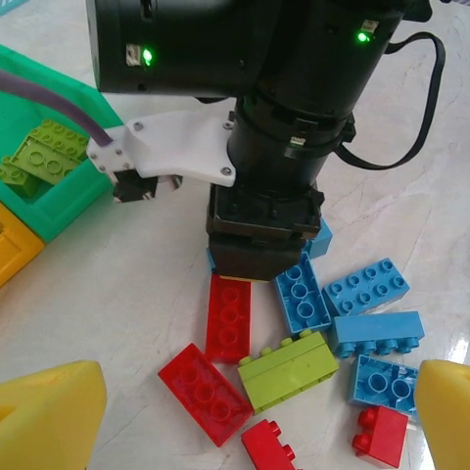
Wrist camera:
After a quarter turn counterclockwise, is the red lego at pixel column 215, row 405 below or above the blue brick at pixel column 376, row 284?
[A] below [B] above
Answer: [A]
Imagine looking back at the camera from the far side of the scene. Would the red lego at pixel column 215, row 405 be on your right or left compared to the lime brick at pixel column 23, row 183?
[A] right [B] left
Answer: [B]
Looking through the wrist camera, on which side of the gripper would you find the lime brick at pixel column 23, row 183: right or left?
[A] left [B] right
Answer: [A]
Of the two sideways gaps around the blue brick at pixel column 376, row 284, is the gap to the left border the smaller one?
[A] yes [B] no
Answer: [B]
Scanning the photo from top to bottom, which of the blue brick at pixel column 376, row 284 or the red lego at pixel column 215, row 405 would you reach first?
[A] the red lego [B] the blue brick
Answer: [B]
